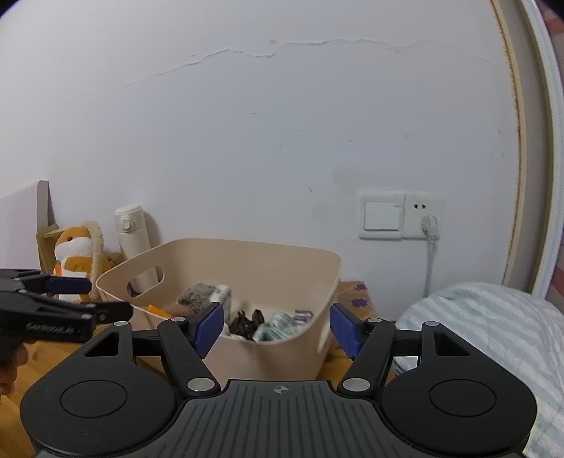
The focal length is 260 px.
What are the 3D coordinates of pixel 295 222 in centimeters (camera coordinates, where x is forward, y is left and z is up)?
(49.8, -2.9, 4.5)

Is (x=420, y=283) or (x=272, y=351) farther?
(x=420, y=283)

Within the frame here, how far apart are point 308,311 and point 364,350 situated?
1.093ft

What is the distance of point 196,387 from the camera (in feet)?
0.180

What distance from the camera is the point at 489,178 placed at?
0.427 meters

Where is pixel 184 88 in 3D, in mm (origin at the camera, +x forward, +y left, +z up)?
(429, 191, 315)

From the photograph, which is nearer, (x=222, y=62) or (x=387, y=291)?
(x=222, y=62)

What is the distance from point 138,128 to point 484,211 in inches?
30.69

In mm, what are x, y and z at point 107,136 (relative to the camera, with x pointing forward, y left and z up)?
(469, 398, 254)

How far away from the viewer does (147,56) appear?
405mm

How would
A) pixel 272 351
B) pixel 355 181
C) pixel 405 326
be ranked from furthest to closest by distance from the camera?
pixel 355 181 → pixel 405 326 → pixel 272 351

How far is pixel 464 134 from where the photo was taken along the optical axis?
40.7 cm

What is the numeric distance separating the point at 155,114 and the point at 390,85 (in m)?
0.472

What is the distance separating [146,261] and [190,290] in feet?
0.293

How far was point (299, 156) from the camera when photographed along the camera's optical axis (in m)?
0.459

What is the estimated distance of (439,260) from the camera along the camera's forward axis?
1.603 ft

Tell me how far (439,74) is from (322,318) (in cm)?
52.1

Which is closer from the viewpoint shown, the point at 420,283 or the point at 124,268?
the point at 124,268

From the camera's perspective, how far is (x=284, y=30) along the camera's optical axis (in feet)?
1.235

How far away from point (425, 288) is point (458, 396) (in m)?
0.539

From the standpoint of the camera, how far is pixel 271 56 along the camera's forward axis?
0.399 metres

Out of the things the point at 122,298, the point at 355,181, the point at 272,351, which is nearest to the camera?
the point at 272,351

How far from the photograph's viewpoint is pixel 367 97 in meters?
0.410
